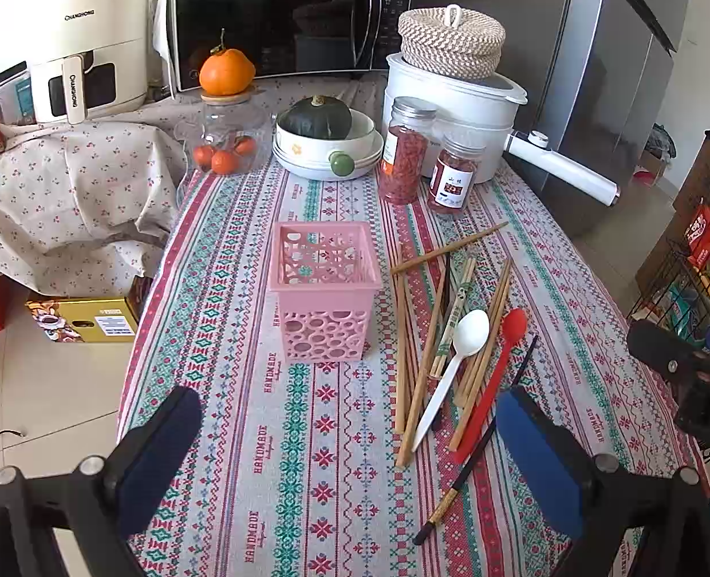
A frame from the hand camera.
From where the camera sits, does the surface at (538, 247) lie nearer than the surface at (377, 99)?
yes
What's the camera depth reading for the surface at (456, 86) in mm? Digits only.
411
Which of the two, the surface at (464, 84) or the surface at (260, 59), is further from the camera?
surface at (260, 59)
